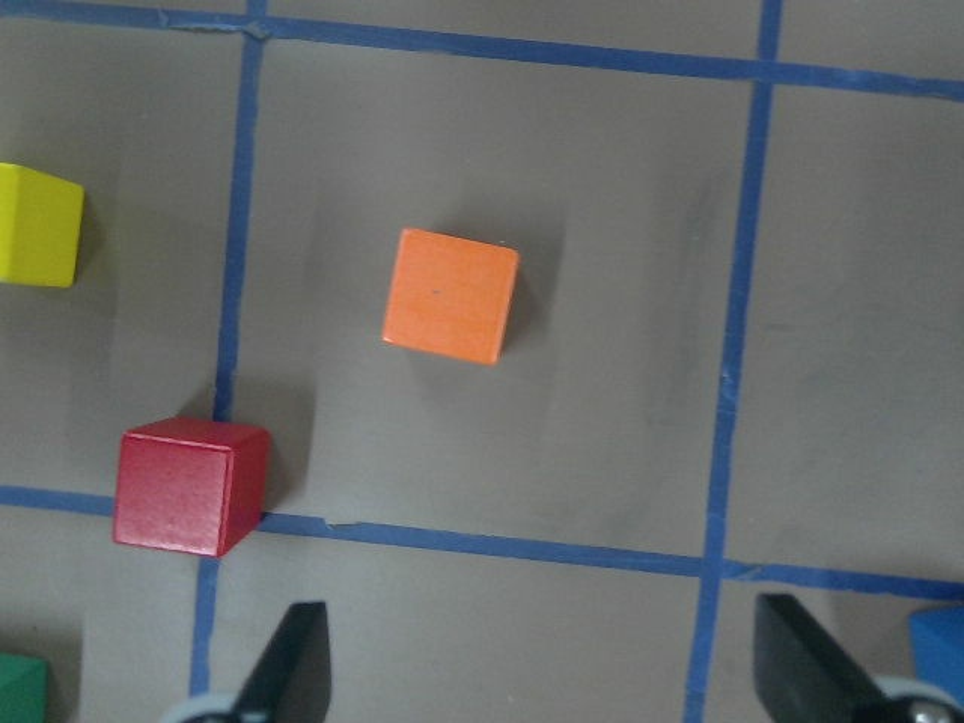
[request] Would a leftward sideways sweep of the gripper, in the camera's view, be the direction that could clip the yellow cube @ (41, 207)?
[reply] yes
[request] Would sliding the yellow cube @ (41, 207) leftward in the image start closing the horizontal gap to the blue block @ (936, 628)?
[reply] no
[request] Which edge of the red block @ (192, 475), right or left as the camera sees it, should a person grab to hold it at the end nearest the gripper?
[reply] right
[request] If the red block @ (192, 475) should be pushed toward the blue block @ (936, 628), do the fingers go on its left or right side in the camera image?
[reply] left
